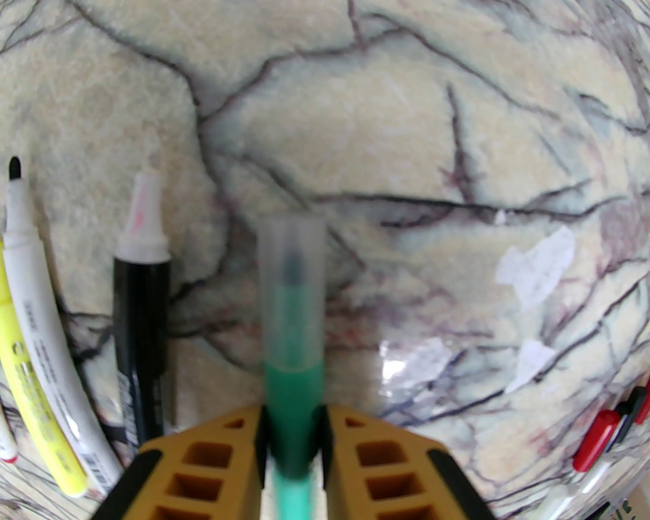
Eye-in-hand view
(1) Pixel <246, 77> — depth?
Solution: Roughly 7.4 centimetres.
(2) What is the true 3D distance from pixel <303, 154> to the green pen @ <294, 385>?
Solution: About 5.5 centimetres, straight-line.
(3) What distance separates pixel <224, 168> from pixel <246, 77>?
Solution: Roughly 2.3 centimetres.
(4) What's the z-distance of the green pen @ <294, 385> from the camera?
Solution: Looks like 7.7 centimetres.
(5) How far from the camera would you say pixel <303, 154> is?
Solution: It's roughly 7.8 centimetres from the lens.
(6) From the camera, how far is pixel <562, 275>?
Solution: The depth is 8.5 centimetres.
(7) Could you check if pixel <291, 435> is closer to the camera than 3.4 centimetres?
Solution: no
(8) What's the depth to pixel <447, 78>?
Solution: Estimated at 7.4 centimetres.
